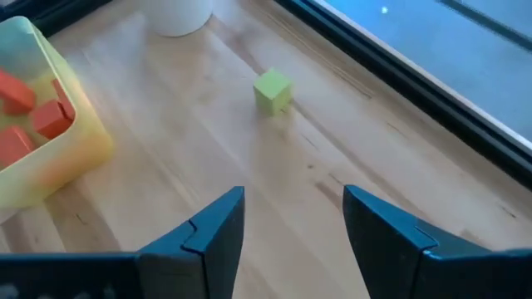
[request] What's the left-right, up-down, front-back correction to get the jaws on the orange brick located at (17, 95)? Report lengths in cm. Number only. Positive means right and up and forward.
[reply] -30.2, 0.6, 21.3
[request] the 3d offset from hand to the light green cube in hand frame
Report lengths in cm. Number only. Use signs: + is right and up and forward.
[reply] -0.9, 1.9, 18.7
[request] fingertips—the orange block located at (51, 120) distance? Report lengths in cm. Number only.
[reply] 30.0
